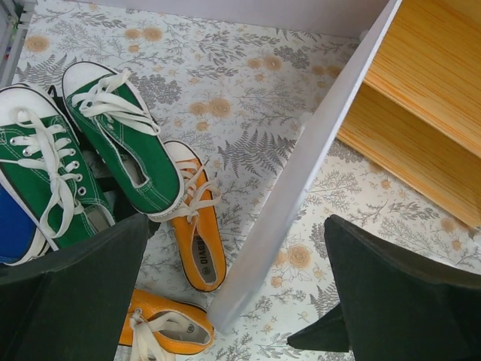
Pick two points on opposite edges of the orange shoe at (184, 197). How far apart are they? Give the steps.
Real size ≈ 22.3 cm
Opposite edges: (180, 142), (191, 285)
Size in pixels = sqrt((191 - 180)^2 + (285 - 142)^2) = 143 px
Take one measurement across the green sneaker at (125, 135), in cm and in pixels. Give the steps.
Real size ≈ 7.5 cm
Opposite edges: (97, 151), (154, 120)
Size in pixels = sqrt((154 - 97)^2 + (151 - 120)^2) = 65 px
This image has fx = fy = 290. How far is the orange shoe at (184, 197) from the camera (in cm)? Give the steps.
Depth = focal length * real size / size in pixels = 290 * 22.3 / 143 = 45.2 cm
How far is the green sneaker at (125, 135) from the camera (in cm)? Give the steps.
Depth = focal length * real size / size in pixels = 290 * 7.5 / 65 = 33.5 cm
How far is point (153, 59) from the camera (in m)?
0.583
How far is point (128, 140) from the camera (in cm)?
33.5
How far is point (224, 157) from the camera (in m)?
0.531
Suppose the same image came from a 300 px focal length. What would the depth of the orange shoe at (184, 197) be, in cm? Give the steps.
Depth = focal length * real size / size in pixels = 300 * 22.3 / 143 = 46.8 cm
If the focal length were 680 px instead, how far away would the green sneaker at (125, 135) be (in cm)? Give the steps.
Depth = focal length * real size / size in pixels = 680 * 7.5 / 65 = 78.5 cm
